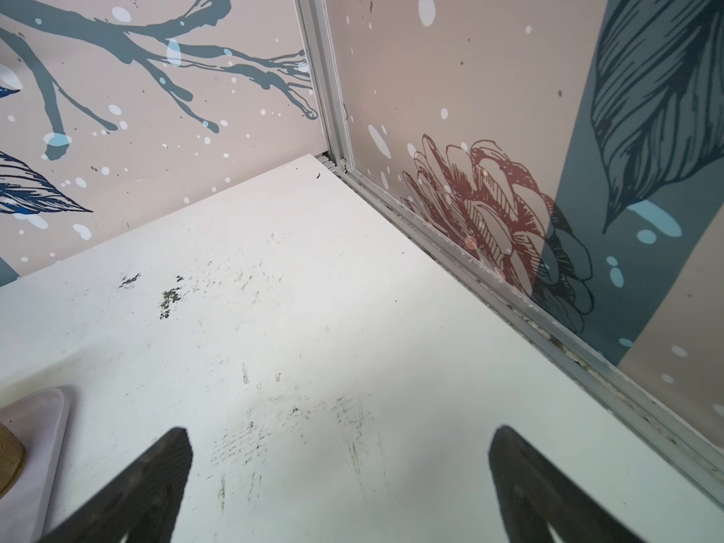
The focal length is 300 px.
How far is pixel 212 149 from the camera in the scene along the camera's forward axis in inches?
19.89

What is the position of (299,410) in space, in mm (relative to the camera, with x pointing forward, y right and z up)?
(245, -52, -105)

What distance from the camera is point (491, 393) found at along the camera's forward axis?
0.235 meters

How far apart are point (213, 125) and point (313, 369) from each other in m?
0.430

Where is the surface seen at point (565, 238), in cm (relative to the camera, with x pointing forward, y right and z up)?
(26.5, 16.7, 2.6)

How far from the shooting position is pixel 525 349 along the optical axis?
10.03 inches

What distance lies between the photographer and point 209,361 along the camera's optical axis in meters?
0.288

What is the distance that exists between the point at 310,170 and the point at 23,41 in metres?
0.388

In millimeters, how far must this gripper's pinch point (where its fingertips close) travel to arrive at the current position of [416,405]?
157

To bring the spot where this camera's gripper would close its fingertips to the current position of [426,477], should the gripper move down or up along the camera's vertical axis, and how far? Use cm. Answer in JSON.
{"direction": "down", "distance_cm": 7.7}

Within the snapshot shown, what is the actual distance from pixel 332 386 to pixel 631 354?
0.242 m

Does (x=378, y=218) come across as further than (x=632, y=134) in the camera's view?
Yes

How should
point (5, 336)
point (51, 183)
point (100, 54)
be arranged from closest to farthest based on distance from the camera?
1. point (5, 336)
2. point (100, 54)
3. point (51, 183)

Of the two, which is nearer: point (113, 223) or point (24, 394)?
point (24, 394)

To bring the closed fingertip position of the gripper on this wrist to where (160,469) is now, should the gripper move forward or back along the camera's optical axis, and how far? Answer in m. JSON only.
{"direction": "back", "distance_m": 0.019}

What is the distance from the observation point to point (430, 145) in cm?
35.9

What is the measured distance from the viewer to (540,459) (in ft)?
0.268

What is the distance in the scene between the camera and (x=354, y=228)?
1.298 feet

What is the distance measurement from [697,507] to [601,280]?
0.447 ft

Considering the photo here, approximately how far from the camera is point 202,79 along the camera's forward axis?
449 mm

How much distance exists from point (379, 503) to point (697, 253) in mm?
238

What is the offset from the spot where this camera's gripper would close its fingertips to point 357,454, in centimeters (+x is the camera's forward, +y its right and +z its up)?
(12.4, 0.4, -7.2)

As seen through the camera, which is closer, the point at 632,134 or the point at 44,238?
the point at 632,134

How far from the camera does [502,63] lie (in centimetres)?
23.7

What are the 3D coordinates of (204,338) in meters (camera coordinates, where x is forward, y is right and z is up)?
(0.309, -0.166, -0.065)

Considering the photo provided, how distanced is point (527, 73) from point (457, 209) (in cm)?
16.2

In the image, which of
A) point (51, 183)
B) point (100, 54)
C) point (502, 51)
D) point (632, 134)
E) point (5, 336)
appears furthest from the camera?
point (51, 183)
